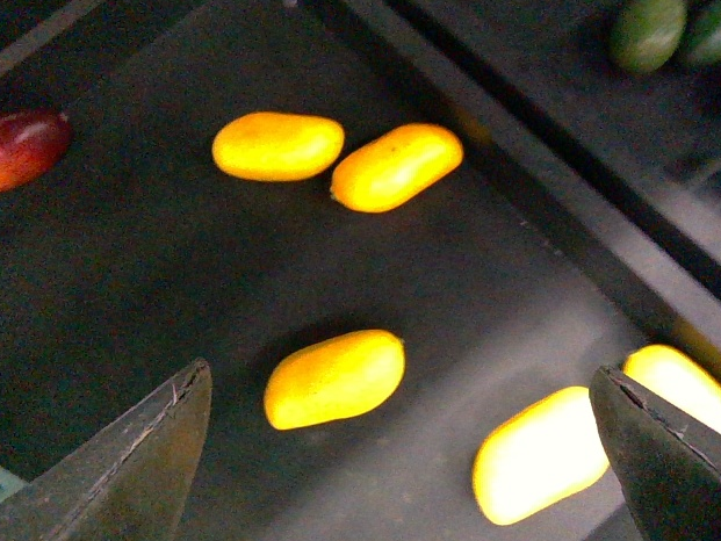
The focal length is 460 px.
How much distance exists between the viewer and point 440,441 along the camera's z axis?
1.165 feet

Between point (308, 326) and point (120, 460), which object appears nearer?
point (120, 460)

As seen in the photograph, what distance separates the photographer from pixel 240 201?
1.442ft

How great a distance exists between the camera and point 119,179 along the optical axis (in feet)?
1.524

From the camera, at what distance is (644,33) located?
0.403 meters

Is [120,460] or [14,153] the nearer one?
[120,460]

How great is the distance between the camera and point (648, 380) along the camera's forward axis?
0.322 meters

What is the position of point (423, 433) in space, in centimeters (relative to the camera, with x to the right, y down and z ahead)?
(4.9, 12.7, 35.9)

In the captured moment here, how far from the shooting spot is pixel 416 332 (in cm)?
38.9

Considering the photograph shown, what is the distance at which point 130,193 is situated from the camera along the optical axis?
1.502 feet

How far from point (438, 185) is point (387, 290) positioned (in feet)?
0.358

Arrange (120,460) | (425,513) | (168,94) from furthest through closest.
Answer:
(168,94) > (425,513) > (120,460)

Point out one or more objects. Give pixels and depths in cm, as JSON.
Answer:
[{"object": "dark tray floor", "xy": [131, 293], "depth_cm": 42.5}, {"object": "red-blushed mango", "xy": [27, 148], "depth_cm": 43.7}, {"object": "dark divider rail", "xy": [548, 187], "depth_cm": 34.8}]

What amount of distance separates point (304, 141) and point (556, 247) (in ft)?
0.763

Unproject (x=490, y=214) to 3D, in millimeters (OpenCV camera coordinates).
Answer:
(116, -50, 414)

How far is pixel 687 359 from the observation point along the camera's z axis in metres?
0.327

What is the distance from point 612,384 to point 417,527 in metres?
0.302

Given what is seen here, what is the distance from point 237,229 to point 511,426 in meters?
0.289
